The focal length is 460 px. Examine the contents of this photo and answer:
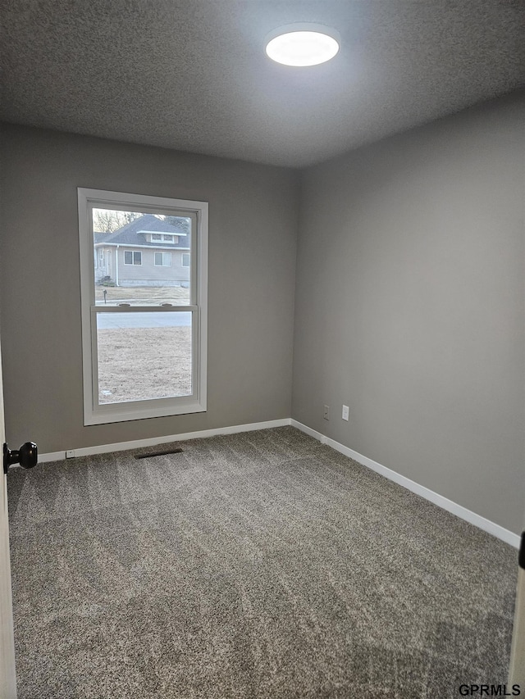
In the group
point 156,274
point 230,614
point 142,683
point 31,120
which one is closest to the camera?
point 142,683

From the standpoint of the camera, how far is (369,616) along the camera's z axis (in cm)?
198

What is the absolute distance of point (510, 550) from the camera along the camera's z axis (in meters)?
2.50

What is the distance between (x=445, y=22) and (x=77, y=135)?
8.52 feet

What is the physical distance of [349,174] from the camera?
3674mm

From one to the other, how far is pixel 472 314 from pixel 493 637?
167cm

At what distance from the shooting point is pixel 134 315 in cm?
383

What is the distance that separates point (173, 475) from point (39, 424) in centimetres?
111

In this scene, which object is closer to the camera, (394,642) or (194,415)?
(394,642)

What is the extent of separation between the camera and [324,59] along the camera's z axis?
2086mm

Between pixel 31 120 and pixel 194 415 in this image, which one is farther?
pixel 194 415

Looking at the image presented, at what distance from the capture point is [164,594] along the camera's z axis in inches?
82.7

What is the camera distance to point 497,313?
2604 millimetres

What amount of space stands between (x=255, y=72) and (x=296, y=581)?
8.27ft

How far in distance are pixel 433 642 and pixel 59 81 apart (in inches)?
127

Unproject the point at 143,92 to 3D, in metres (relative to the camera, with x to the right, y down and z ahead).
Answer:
(-0.67, -1.44, 2.56)

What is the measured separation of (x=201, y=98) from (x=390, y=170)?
1421 millimetres

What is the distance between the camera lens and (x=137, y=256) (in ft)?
12.4

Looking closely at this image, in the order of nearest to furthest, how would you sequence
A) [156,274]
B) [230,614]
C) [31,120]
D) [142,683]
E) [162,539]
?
[142,683]
[230,614]
[162,539]
[31,120]
[156,274]

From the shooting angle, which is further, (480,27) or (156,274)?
(156,274)

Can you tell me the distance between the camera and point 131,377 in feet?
12.8

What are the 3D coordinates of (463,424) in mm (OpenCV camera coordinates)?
(1240, 460, 2830)

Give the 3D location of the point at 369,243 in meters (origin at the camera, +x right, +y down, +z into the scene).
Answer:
(0.82, -0.81, 3.51)
